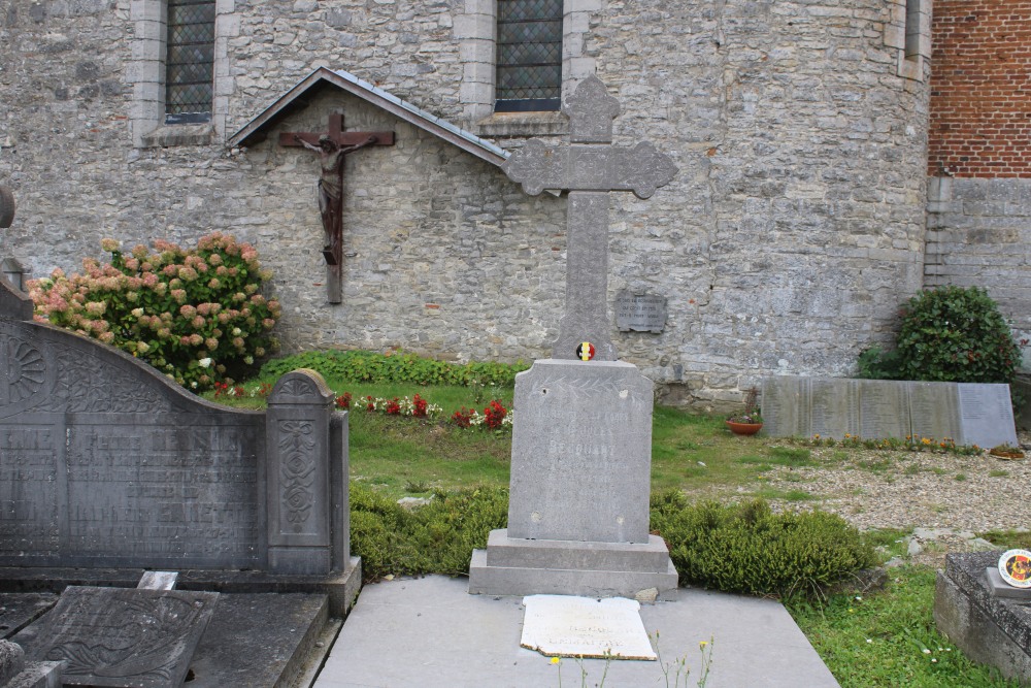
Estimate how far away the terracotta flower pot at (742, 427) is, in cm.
942.2
